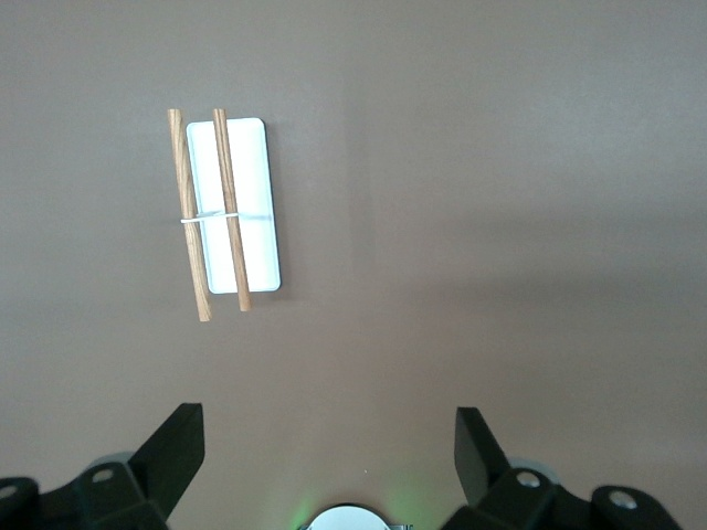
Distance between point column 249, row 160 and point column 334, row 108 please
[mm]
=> around 134 mm
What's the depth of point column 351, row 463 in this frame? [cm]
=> around 68 cm
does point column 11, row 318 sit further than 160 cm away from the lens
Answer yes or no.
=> no
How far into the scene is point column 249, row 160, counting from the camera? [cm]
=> around 58 cm
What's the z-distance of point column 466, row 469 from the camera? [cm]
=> around 13 cm
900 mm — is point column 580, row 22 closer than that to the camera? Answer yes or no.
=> yes
